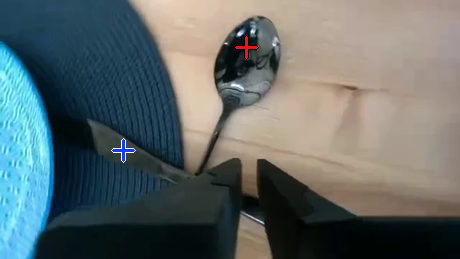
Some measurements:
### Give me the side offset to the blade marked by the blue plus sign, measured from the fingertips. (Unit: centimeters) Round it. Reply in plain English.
8 centimetres to the left to line up with the blade marked by the blue plus sign.

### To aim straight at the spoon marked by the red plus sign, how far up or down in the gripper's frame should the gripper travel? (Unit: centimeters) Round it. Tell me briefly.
Move 5 centimetres up.

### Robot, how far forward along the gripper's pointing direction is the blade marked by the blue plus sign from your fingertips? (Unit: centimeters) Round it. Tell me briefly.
Roughly 5 centimetres ahead of the tips.

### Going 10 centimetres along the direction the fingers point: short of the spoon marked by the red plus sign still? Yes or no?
No.

